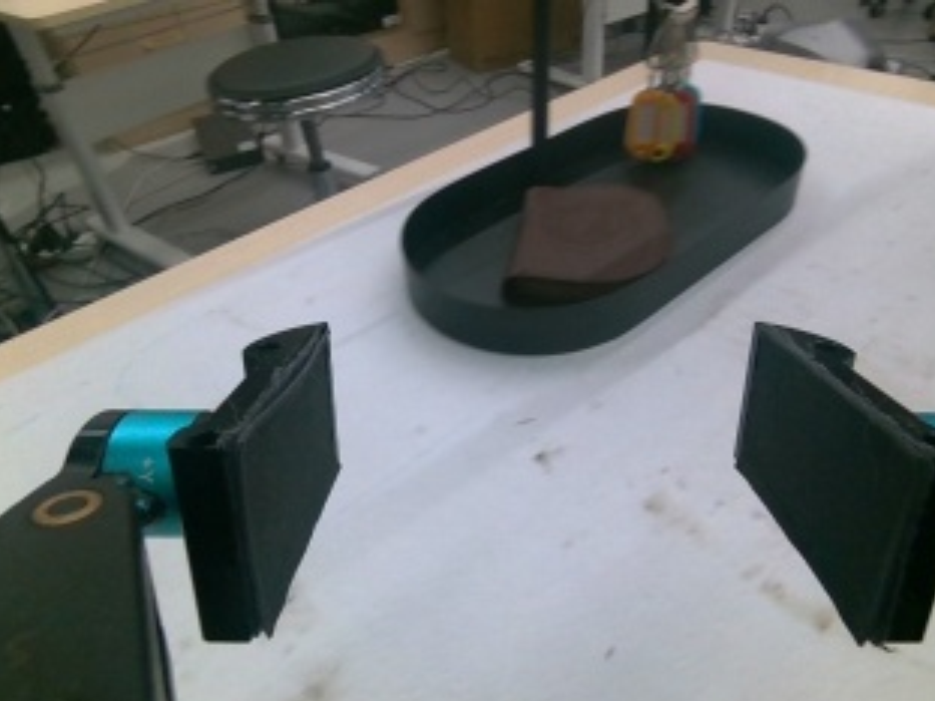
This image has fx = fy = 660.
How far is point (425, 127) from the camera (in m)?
2.19
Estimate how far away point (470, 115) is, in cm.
224.8
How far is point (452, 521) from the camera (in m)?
0.26
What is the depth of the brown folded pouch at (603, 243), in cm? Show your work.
True size ≈ 8.4 cm
Edge pixels: (518, 243), (671, 243)
Size in pixels = 671 − 518 = 153 px
Distance = focal length × true size ÷ size in pixels = 660 × 8.4 ÷ 153 = 36.2 cm
